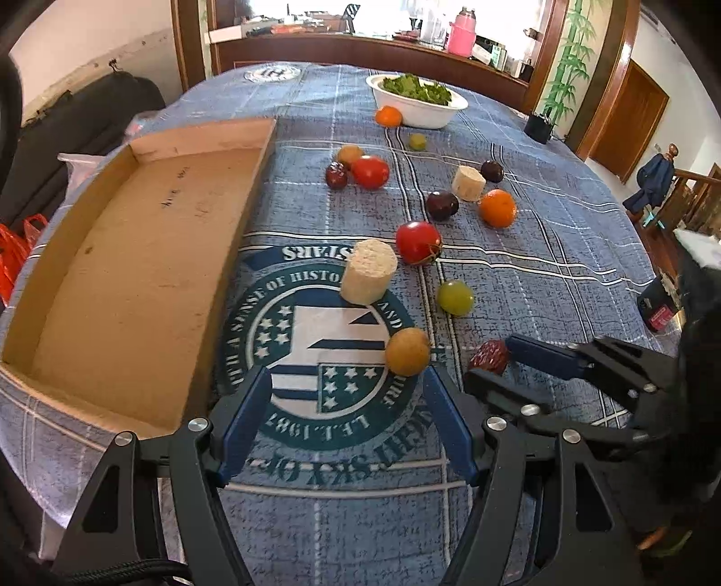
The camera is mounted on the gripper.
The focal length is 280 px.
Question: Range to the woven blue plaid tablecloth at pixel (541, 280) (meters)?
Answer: 0.201 meters

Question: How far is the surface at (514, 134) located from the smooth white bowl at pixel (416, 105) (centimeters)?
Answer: 27.1 centimeters

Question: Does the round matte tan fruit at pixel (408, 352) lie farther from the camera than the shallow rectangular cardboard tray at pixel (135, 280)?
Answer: no

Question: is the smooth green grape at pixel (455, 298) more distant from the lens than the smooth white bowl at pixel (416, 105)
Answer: no

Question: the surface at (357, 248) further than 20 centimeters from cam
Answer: no

